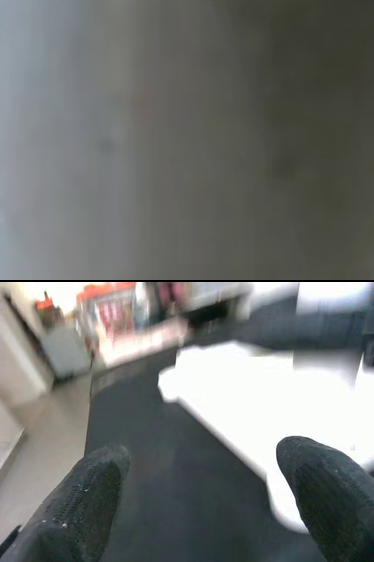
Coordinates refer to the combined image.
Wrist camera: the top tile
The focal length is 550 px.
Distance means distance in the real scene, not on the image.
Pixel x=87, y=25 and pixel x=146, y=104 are 1cm apart.
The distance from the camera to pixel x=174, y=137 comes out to 5cm.
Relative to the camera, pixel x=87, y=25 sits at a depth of 5cm.
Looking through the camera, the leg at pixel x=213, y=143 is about 5cm away.
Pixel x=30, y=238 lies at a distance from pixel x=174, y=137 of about 2cm.
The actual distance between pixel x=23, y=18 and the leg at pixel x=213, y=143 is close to 2cm.
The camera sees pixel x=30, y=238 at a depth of 6cm.
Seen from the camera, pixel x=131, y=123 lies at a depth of 5cm.
